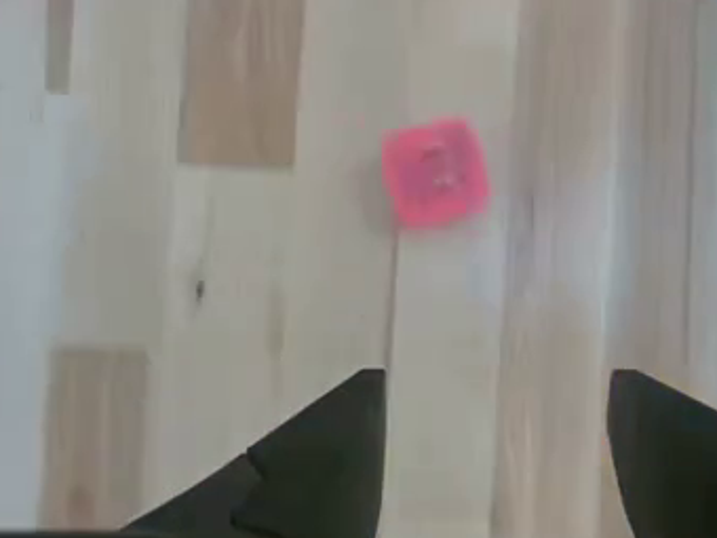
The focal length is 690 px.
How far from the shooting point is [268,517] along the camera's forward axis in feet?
0.20

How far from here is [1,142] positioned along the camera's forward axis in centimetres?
28.6

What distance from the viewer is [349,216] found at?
11.01 inches

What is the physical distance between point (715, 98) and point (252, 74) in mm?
194

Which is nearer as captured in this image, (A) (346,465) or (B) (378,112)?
(A) (346,465)

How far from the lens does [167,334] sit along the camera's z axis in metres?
0.28

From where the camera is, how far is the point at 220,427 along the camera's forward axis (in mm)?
279

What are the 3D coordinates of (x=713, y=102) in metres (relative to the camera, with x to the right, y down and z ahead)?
(0.150, -0.071, 0.274)

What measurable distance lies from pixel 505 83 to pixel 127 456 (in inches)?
8.42

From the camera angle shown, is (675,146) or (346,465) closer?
(346,465)

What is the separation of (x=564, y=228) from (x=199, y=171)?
5.90 inches

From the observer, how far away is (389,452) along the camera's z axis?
0.28 m

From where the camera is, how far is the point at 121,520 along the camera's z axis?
0.28m

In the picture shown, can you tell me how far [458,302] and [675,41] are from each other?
0.473 ft

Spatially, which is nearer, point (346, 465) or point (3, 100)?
point (346, 465)

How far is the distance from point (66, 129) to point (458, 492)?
21.4 cm

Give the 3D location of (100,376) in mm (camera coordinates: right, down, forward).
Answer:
(-101, 43, 282)

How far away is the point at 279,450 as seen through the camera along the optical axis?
7.6 cm

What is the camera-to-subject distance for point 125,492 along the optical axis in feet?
0.92

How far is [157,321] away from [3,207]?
2.95 inches

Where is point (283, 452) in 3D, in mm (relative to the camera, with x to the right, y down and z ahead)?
(-8, 20, 76)
